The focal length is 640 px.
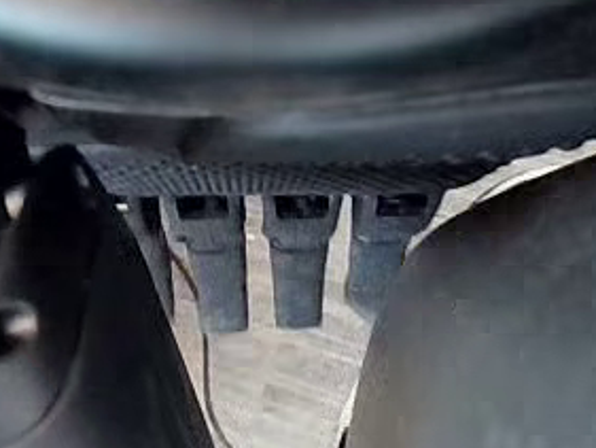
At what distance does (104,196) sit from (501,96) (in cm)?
4.5

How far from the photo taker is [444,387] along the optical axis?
0.081 m

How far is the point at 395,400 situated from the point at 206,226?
0.055 meters

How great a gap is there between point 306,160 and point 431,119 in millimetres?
16

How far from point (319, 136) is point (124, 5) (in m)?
0.027

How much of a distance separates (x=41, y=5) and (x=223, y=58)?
1.7cm

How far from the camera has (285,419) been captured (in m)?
0.683

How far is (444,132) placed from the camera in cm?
7.4

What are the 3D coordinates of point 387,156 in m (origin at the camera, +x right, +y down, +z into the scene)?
(0.011, -0.008, 0.080)

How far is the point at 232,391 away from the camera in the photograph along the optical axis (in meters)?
0.696

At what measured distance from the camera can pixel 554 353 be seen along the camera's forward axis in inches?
2.80

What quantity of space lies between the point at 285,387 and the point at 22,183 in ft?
2.122

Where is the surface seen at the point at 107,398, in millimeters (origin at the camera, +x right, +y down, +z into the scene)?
(-20, 18, 64)

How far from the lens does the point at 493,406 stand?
7.4cm

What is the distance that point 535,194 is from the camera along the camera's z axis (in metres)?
0.090

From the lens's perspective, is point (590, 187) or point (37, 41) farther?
point (590, 187)

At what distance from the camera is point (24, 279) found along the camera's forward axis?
0.058 m

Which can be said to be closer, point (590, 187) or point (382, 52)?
point (382, 52)

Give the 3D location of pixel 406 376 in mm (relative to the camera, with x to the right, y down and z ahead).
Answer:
(15, 21, 89)

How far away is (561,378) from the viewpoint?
6.9cm
